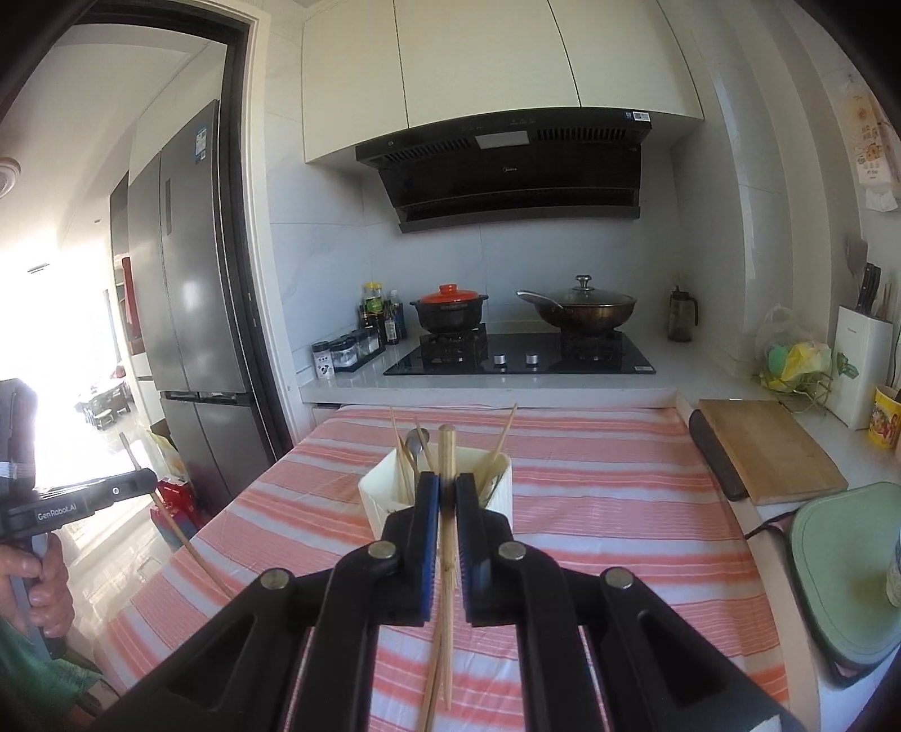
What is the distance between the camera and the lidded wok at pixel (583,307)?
I'd say 83.4 cm.
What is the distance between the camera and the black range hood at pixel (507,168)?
I'd say 94.3 cm.
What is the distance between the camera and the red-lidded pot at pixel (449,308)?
I'd say 101.3 cm.
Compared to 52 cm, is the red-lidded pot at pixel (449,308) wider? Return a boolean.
False
